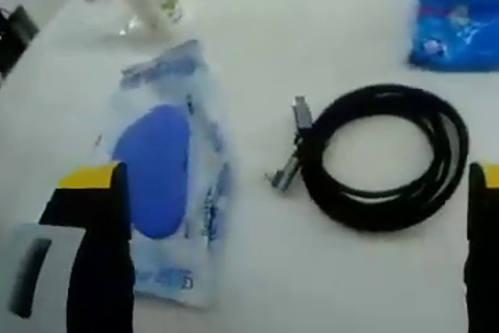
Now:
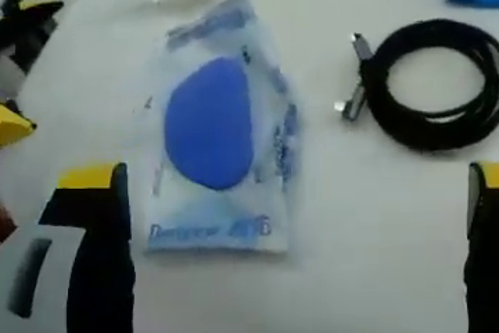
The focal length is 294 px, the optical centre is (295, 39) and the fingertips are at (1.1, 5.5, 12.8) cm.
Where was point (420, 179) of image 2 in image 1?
[349, 256]
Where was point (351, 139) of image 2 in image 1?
[282, 208]
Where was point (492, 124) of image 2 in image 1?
[436, 205]
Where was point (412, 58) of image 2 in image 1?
[356, 127]
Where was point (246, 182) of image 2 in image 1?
[176, 235]
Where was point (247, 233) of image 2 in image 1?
[172, 284]
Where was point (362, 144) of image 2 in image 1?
[293, 215]
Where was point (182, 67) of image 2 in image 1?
[131, 108]
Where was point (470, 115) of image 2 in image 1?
[406, 199]
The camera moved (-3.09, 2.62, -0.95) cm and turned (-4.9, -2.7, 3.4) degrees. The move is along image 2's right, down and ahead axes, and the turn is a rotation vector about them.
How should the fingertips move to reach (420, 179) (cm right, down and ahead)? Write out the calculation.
Same point in image 1: (349, 256)
Lens distortion: too large to triangulate
Estimated depth ≈ 14.7 cm
Right of the camera ≈ 7.3 cm
Down from the camera ≈ 8.2 cm
From the fingertips = (right, down, depth) - fingertips = (7.3, 8.2, 14.7) - (1.1, 5.5, 12.8) = (6.2, 2.7, 1.9) cm
Between the fingers? no
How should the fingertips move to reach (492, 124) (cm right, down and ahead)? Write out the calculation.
Same point in image 1: (436, 205)
Lens distortion: too large to triangulate
Estimated depth ≈ 14.2 cm
Right of the camera ≈ 11.8 cm
Down from the camera ≈ 5.1 cm
From the fingertips = (right, down, depth) - fingertips = (11.8, 5.1, 14.2) - (1.1, 5.5, 12.8) = (10.7, -0.4, 1.4) cm
Between the fingers? no
